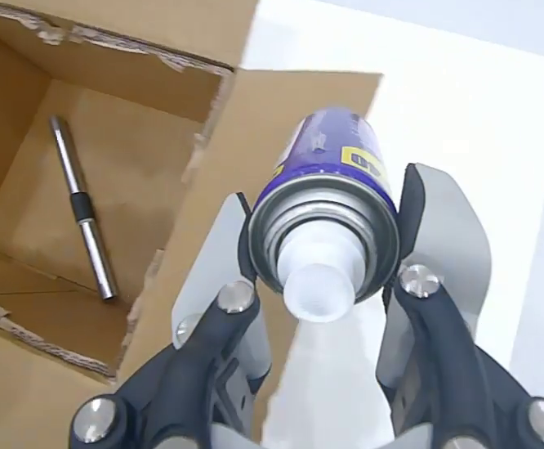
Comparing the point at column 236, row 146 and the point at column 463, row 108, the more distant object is the point at column 463, row 108.
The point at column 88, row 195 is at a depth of 0.467 meters.
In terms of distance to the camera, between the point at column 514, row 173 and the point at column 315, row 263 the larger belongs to the point at column 514, row 173.
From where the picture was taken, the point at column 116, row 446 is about 0.075 meters away.
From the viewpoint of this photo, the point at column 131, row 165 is 0.465 meters away.
